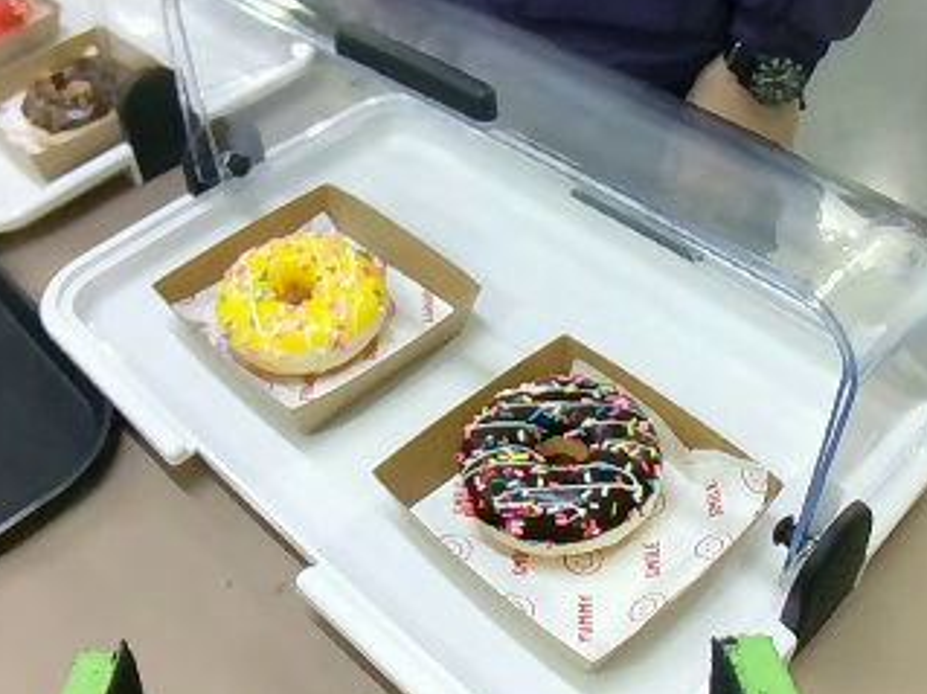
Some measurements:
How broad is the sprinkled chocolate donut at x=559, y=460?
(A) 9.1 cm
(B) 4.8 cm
A
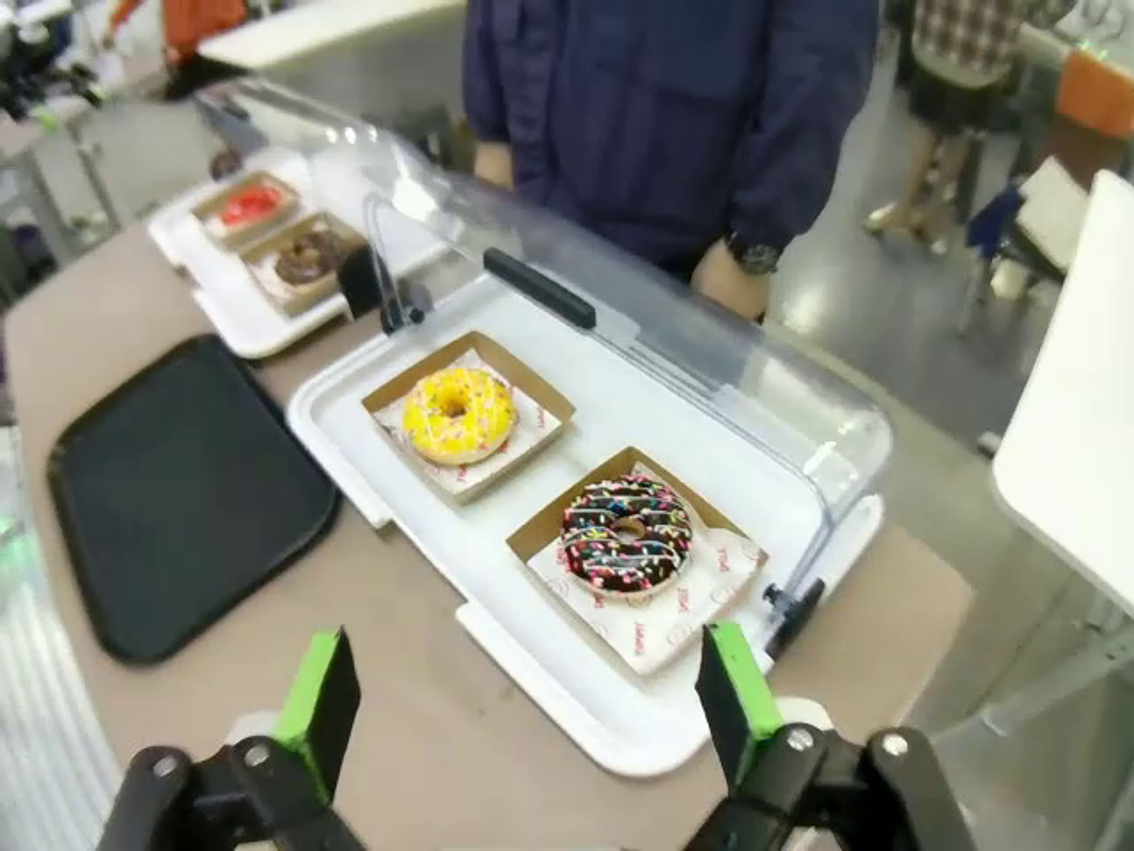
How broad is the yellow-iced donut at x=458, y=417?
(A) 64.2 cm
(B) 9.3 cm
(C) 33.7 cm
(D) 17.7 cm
B
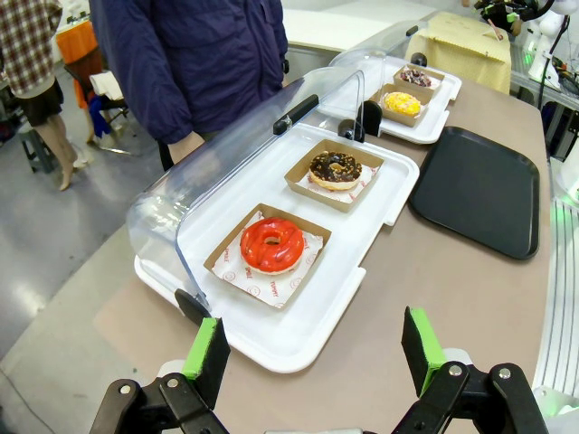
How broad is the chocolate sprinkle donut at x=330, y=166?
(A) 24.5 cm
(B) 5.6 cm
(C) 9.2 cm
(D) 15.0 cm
C
